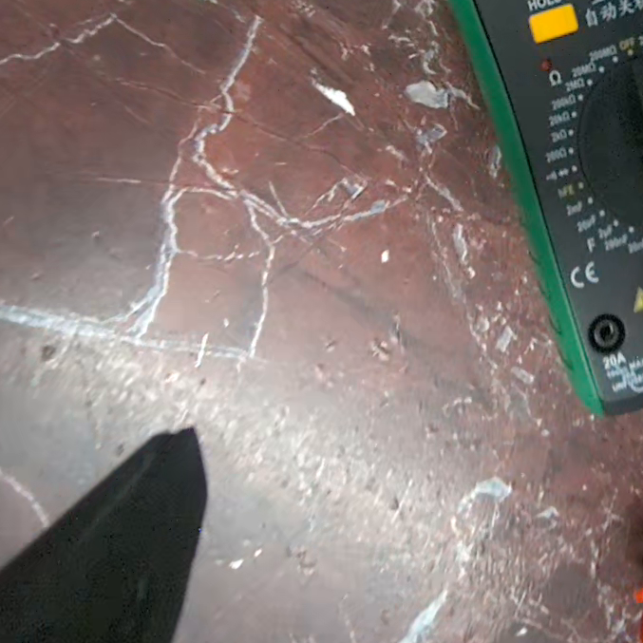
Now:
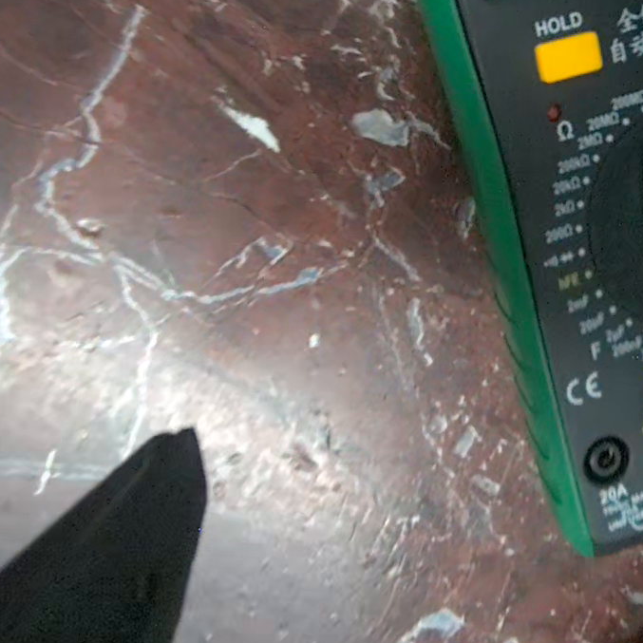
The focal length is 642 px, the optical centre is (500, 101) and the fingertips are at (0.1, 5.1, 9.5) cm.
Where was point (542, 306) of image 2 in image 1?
[547, 210]
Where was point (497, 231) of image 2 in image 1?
[511, 157]
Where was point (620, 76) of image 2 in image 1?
[594, 35]
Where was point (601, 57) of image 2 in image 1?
[578, 22]
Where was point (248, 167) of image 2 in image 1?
[333, 127]
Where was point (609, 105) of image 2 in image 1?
[587, 58]
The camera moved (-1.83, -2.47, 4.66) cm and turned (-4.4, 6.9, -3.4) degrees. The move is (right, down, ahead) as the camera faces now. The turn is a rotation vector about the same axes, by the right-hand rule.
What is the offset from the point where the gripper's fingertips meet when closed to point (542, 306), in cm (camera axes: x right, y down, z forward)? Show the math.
Same point in image 1: (547, 210)
Lens distortion: small
Corrected for the turn = (547, 210) rotated by (4.4, -6.9, 3.4) degrees = (464, 160)
Disparity in y = 160 - 306 = -146 px
Pixels from centre = 160 - 101 = 59 px
Depth = (focal length * move down - pixels from centre * move ahead) / disparity = (642 * (-2.47) - 59 * 4.66) / (-146) = (-1585.74 - 274.94) / (-146) = -1860.68 / (-146) = 12.7 cm
Right of the camera: about 0.8 cm
Down from the camera: about 3.8 cm
From the fingertips = (right, down, depth) - fingertips = (0.8, 3.8, 12.7) - (0.1, 5.1, 9.5) = (0.7, -1.3, 3.2) cm
Between the fingers? no
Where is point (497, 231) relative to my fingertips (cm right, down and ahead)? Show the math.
Same point in image 1: (511, 157)
Lens distortion: small
Corrected for the turn = (511, 157) rotated by (4.4, -6.9, 3.4) degrees = (432, 106)
Disparity in y = 106 - 231 = -125 px
Pixels from centre = 106 - 101 = 5 px
Depth = (focal length * move down - pixels from centre * move ahead) / disparity = (642 * (-2.47) - 5 * 4.66) / (-125) = (-1585.74 - 23.3) / (-125) = -1609.04 / (-125) = 12.9 cm
Right of the camera: about -0.1 cm
Down from the camera: about 2.4 cm
From the fingertips = (right, down, depth) - fingertips = (-0.1, 2.4, 12.9) - (0.1, 5.1, 9.5) = (-0.2, -2.7, 3.4) cm
Between the fingers? no
